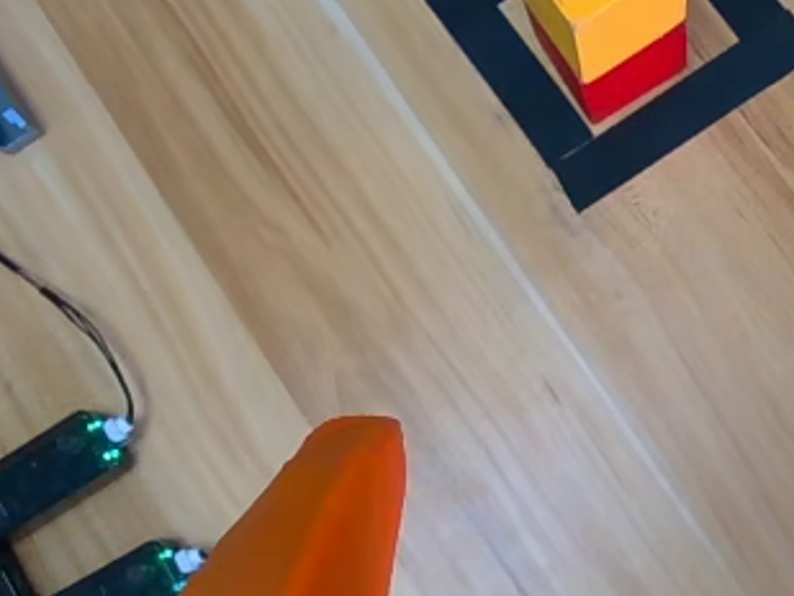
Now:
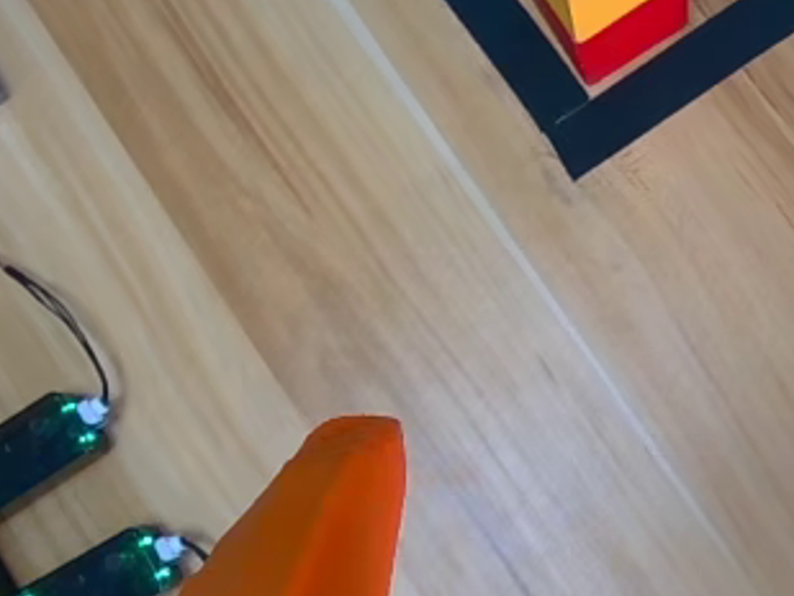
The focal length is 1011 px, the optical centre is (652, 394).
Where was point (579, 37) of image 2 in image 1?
[585, 78]
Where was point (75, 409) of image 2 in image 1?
[101, 427]
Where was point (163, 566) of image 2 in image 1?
[182, 578]
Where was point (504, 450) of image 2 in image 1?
[511, 468]
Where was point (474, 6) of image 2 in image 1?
[485, 50]
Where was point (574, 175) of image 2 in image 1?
[578, 208]
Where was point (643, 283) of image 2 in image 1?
[644, 310]
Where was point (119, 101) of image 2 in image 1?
[148, 137]
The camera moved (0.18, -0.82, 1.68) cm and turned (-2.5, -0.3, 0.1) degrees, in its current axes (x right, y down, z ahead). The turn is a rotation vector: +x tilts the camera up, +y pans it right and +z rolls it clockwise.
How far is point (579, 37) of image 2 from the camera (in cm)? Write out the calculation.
Match in image 1: (585, 78)
Lens distortion: small
Corrected for the turn = (585, 78) rotated by (2.5, 0.3, -0.1) degrees = (589, 29)
Disparity in x = 589 - 579 = 10 px
Pixels from centre = 589 - 652 = -63 px
Depth = (focal length · move right - pixels from centre · move ahead) / disparity = (1011 · 0.18 - (-63) · 1.68) / 10 = (181.98 - (-105.84)) / 10 = 287.82 / 10 = 28.8 cm
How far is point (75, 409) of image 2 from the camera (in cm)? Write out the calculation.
Match in image 1: (101, 427)
Lens distortion: small
Corrected for the turn = (101, 427) rotated by (2.5, 0.3, -0.1) degrees = (108, 384)
Disparity in x = 108 - 75 = 33 px
Pixels from centre = 108 - 652 = -544 px
Depth = (focal length · move right - pixels from centre · move ahead) / disparity = (1011 · 0.18 - (-544) · 1.68) / 33 = (181.98 - (-913.92)) / 33 = 1095.9 / 33 = 33.2 cm
